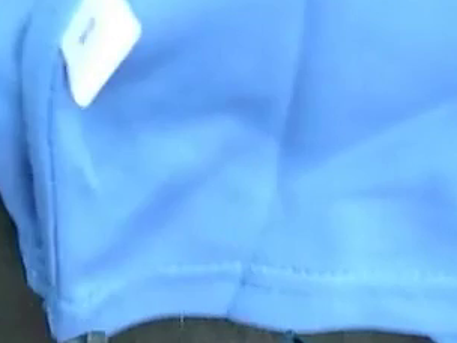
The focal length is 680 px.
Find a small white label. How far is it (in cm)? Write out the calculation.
Position in the image: (99, 30)
Edges: (70, 24), (130, 52)
Size in pixels = sqrt((130 - 70)**2 + (52 - 24)**2) = 66 px
Real size ~ 1.3 cm
Distance from the camera = focal length * real size / size in pixels = 680 * 1.3 / 66 = 13.4 cm
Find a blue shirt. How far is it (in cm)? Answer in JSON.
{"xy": [373, 118], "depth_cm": 16.2}
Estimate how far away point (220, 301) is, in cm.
17.6
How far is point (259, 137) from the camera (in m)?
0.162
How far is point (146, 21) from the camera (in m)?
0.138
